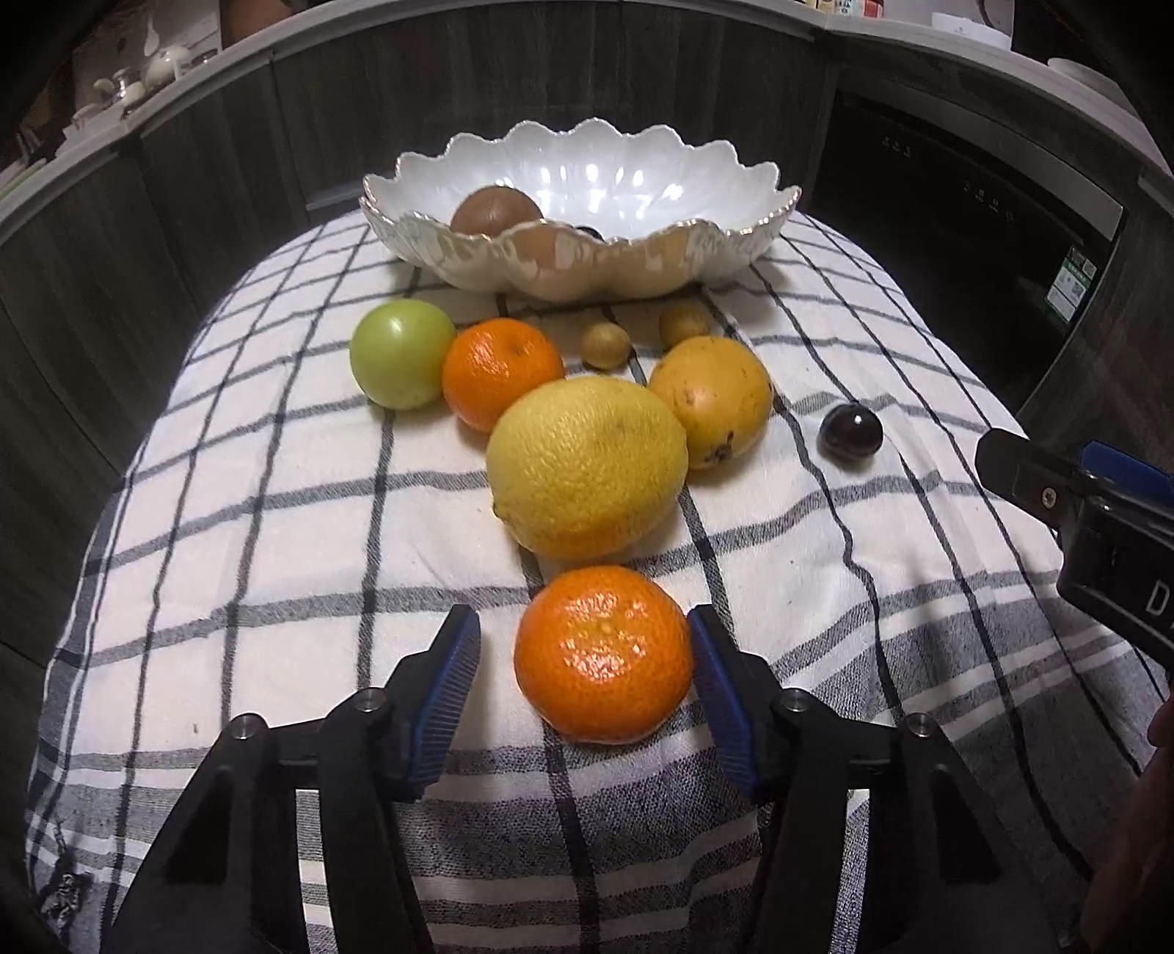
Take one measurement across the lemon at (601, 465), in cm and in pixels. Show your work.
Actual span ≈ 5.7 cm
Edges: (488, 479), (687, 455)
Apparent span = √((687 − 488)² + (479 − 455)²) = 200 px
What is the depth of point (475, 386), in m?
0.156
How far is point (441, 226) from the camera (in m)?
0.165
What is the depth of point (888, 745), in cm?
6.1
